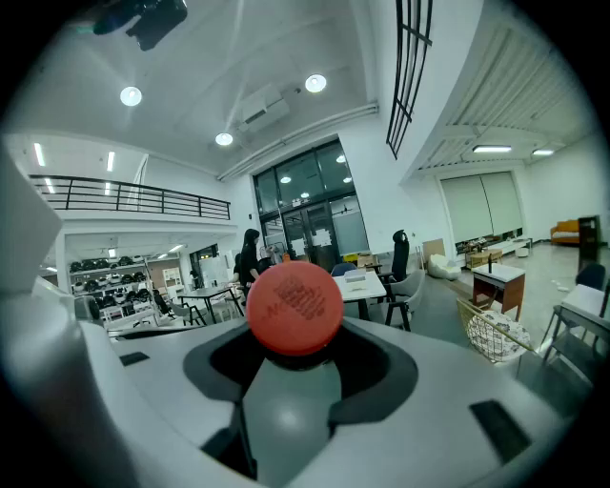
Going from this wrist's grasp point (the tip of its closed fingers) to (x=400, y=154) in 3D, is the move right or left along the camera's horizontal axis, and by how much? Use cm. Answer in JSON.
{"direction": "right", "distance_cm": 231.7}

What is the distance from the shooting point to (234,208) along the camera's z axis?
5.190 m

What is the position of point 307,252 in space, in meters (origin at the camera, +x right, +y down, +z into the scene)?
(0.137, 0.177, 4.561)

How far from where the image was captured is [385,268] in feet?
10.659

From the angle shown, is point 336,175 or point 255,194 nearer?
point 336,175

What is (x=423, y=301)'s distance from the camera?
1882 millimetres

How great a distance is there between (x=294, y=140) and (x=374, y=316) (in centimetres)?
507.2

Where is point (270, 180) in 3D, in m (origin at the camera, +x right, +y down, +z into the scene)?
(-1.223, -2.460, 5.019)

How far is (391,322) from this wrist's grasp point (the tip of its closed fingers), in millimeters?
1227

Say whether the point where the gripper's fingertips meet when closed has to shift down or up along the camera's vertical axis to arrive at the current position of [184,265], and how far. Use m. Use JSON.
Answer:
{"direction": "down", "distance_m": 1.033}

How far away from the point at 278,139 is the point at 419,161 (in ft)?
12.826

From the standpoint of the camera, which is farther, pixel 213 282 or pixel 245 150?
pixel 213 282

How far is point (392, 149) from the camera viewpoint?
309.2cm

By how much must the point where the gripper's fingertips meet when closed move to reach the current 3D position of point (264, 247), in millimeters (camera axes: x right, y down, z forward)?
(-1319, -26, 4747)

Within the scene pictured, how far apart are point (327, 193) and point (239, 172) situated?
131.91 inches

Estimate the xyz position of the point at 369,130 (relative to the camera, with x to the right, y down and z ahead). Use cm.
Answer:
(197.8, -348.1, 338.4)

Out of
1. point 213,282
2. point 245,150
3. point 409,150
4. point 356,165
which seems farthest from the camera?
point 213,282

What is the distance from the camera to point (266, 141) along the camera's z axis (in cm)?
421.5

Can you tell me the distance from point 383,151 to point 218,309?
546.4 centimetres

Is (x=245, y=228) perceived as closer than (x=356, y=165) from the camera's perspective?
No

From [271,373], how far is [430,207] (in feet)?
15.402

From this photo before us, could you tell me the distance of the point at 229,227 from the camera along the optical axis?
494.7 centimetres

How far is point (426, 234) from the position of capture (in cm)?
306.5

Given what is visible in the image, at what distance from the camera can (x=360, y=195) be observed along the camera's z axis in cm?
368.8

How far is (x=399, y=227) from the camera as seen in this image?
3337mm

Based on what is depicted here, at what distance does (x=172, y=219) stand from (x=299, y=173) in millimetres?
4134

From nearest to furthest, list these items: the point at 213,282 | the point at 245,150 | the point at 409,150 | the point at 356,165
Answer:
1. the point at 409,150
2. the point at 356,165
3. the point at 245,150
4. the point at 213,282
